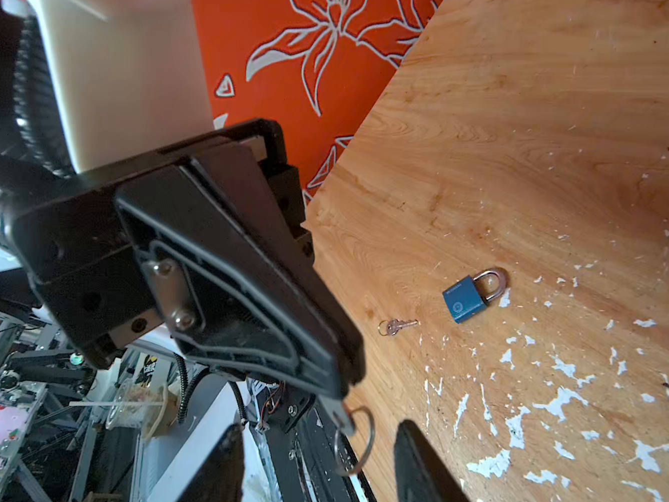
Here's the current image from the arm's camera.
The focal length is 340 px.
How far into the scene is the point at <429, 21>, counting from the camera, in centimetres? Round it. 70 cm or so.
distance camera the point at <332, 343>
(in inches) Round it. Somewhere near 3 in.
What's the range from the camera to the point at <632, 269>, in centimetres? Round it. Looks like 28 cm.
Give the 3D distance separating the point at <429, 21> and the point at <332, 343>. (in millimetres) Roughly 804 mm in a straight line.
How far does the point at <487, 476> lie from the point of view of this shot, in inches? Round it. Estimated at 11 in.
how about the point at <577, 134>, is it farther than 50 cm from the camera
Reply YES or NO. NO
